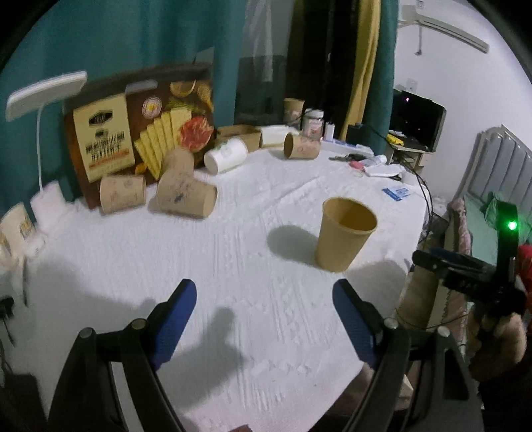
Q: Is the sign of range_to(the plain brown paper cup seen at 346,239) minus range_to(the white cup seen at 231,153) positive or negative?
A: negative
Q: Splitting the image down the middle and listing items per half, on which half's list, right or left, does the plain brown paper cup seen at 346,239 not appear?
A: left
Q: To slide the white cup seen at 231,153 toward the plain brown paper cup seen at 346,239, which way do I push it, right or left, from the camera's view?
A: right
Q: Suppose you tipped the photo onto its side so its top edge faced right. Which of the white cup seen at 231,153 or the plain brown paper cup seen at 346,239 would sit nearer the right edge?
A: the white cup
